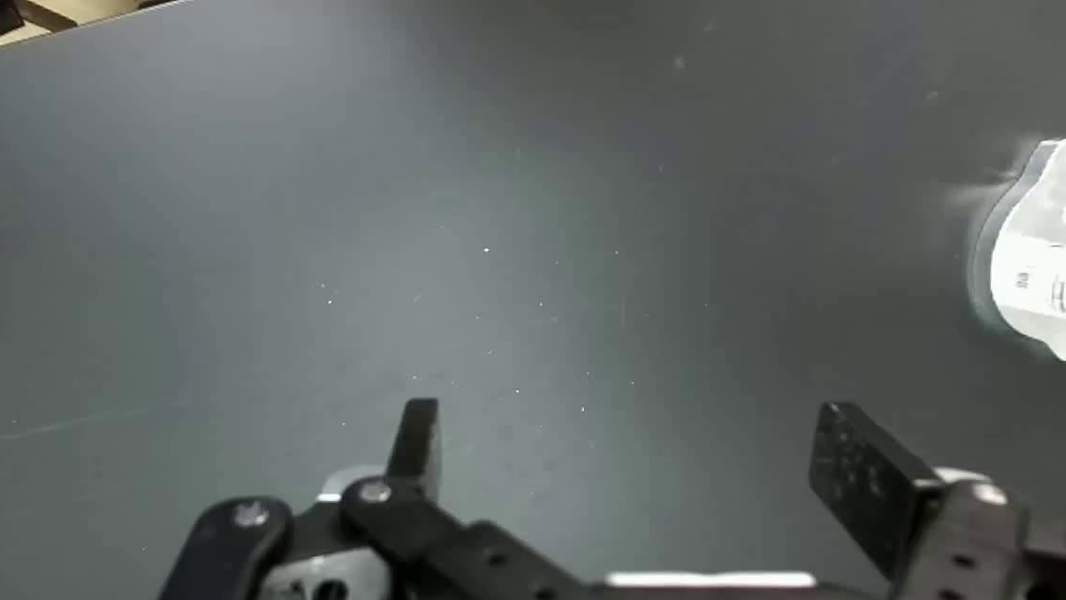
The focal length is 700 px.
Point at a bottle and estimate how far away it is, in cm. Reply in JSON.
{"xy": [1039, 276], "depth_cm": 54.3}
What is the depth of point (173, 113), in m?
0.462
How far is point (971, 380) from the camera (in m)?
0.616
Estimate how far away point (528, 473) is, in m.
0.572
